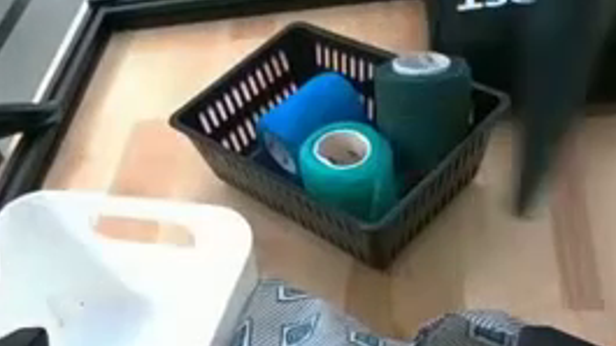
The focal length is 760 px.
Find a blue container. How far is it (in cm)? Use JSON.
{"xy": [310, 110], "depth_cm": 42.3}
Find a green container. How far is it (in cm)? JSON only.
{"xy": [421, 101], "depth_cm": 37.5}
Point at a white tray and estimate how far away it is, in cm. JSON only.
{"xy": [80, 272], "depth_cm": 39.9}
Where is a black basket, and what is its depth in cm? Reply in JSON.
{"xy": [410, 200], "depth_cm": 36.1}
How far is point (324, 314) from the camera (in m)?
0.309
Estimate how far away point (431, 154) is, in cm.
38.7
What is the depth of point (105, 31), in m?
0.610
